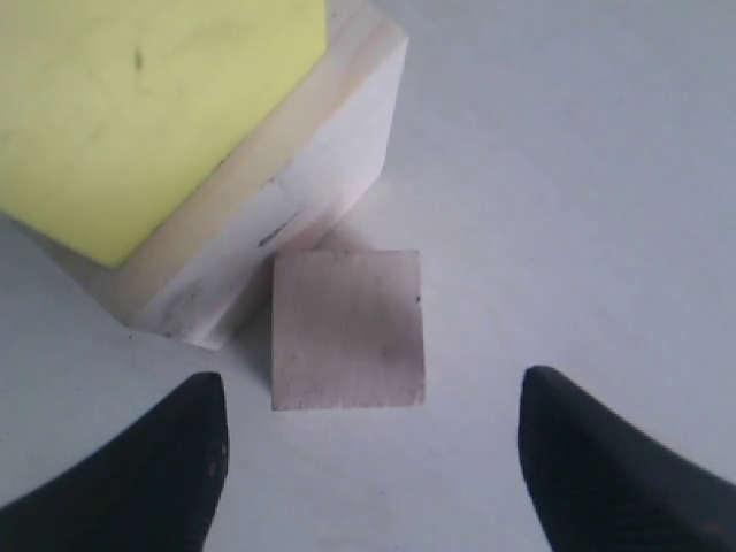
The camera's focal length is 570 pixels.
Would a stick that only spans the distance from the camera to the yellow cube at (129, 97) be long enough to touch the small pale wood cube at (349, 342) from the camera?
no

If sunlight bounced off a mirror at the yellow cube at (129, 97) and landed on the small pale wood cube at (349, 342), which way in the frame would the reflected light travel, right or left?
right

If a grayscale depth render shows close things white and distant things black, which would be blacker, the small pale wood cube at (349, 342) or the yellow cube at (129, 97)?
the small pale wood cube

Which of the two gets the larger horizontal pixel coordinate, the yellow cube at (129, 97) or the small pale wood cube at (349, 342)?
the small pale wood cube

